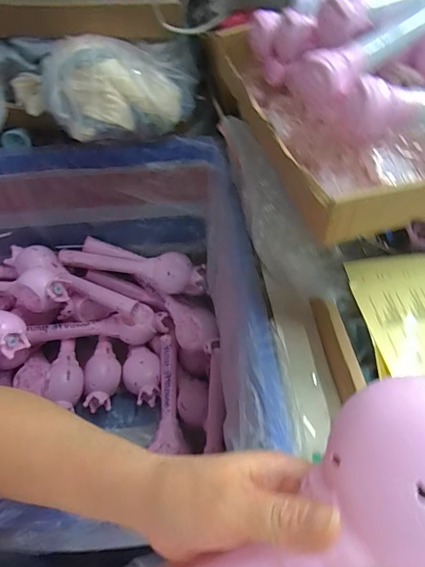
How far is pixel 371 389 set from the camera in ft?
0.655

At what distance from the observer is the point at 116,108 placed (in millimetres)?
625

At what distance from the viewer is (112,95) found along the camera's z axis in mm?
621

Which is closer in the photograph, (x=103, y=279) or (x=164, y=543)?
(x=164, y=543)

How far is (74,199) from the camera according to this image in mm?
791

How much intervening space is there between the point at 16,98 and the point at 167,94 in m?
0.265

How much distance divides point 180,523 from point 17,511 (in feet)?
0.671

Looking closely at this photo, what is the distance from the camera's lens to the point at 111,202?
0.805 metres

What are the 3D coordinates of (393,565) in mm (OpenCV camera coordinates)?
(78, 121, 170)

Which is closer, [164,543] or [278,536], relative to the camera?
[278,536]

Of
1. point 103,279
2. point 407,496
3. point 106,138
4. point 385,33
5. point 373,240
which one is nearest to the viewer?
point 407,496

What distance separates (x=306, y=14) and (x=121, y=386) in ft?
2.261

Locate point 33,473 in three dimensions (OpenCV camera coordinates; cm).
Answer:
(-12.6, 13.4, 28.0)

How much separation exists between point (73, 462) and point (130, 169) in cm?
59.4

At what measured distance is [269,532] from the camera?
183 millimetres

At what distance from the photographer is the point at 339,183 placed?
0.382 m

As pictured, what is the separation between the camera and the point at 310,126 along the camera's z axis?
17.37 inches

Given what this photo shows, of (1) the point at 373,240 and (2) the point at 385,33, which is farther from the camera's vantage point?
(1) the point at 373,240

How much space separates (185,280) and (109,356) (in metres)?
0.225

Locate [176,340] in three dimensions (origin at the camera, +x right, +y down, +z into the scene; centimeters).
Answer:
(-7.6, 11.8, 82.5)

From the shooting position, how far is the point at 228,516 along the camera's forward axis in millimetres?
191

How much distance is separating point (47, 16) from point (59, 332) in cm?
55.3

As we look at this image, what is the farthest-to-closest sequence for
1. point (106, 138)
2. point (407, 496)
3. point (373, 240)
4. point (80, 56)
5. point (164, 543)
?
point (106, 138) → point (80, 56) → point (373, 240) → point (164, 543) → point (407, 496)
